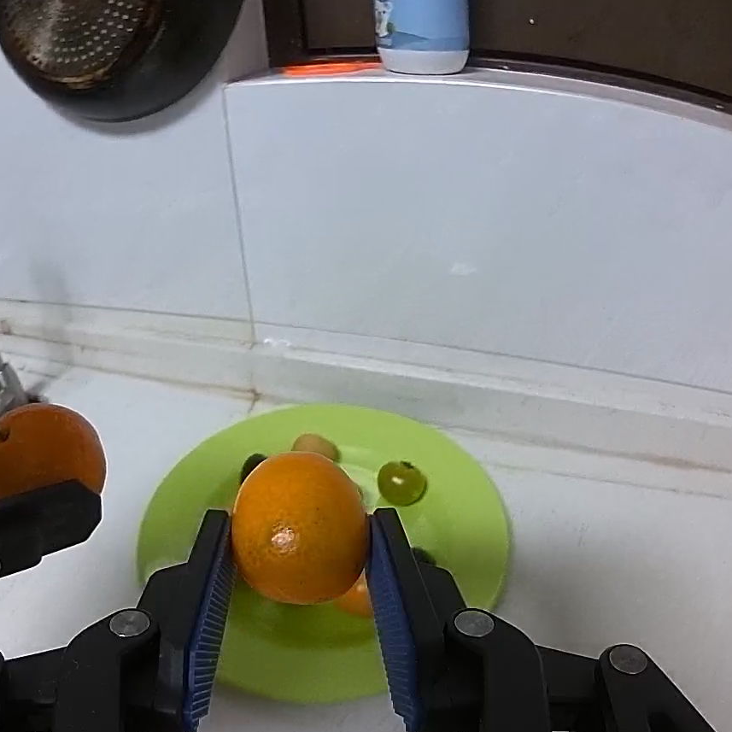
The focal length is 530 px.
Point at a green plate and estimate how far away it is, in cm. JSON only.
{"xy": [284, 652], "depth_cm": 24.3}
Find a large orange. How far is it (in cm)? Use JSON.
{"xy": [299, 521], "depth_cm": 10.4}
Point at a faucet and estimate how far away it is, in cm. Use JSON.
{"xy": [4, 394], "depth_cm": 42.6}
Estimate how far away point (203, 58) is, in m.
0.282
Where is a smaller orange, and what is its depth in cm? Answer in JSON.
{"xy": [38, 444], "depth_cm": 13.3}
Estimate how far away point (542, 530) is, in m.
0.300
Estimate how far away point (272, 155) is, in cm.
32.4
